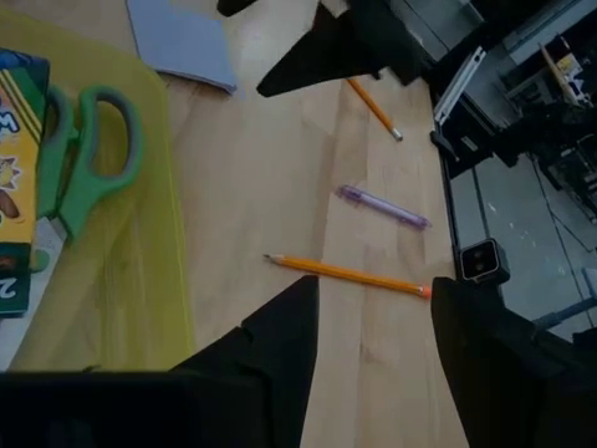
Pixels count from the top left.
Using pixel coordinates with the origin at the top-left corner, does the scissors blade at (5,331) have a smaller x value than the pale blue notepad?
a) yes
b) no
a)
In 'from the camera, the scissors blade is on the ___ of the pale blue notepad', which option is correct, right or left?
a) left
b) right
a)
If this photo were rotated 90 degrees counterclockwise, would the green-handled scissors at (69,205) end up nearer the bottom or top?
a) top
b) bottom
b)
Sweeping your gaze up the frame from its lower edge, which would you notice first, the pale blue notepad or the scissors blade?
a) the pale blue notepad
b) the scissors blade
b)
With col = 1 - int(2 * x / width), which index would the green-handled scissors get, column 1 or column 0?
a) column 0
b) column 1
b)
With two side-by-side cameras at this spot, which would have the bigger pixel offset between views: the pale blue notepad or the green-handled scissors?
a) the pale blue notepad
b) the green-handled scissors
b)
